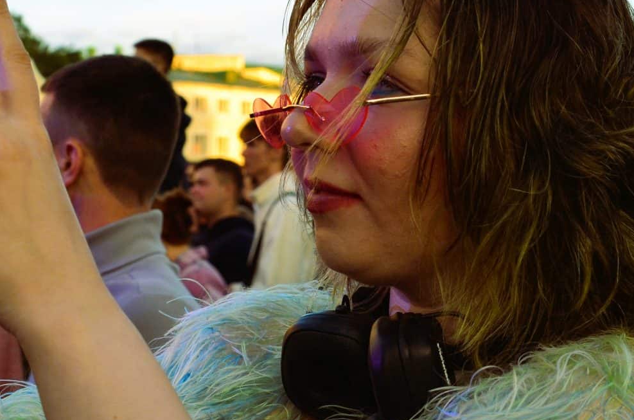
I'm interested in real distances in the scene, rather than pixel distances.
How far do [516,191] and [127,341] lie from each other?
1.93 ft

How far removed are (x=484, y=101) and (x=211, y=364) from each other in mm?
669

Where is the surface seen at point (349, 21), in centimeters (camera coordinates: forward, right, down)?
(149, 5, -27)

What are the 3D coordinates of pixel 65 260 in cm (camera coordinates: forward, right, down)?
(111, -27, 5)

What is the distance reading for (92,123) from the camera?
3.53m

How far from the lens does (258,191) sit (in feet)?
25.9

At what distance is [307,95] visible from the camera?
1494 mm

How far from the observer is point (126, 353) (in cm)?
110

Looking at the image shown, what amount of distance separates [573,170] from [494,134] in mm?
127

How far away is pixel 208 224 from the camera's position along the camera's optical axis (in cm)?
882

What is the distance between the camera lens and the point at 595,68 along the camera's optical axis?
146 cm

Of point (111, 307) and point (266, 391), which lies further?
point (266, 391)

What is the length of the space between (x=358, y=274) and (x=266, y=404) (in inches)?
13.4

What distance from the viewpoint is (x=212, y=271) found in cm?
545

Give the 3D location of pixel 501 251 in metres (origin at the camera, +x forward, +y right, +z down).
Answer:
(1.44, 0.25, 0.06)

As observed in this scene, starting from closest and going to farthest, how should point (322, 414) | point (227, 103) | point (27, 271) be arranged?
point (27, 271)
point (322, 414)
point (227, 103)

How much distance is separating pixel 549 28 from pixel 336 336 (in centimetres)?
53

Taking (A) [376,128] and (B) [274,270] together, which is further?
(B) [274,270]

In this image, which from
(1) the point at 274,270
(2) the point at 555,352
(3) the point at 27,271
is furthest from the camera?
(1) the point at 274,270

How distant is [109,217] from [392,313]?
2.13m

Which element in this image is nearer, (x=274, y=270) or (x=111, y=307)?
(x=111, y=307)

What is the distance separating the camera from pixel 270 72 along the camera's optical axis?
57.9 metres

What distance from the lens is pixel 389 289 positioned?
1737 mm
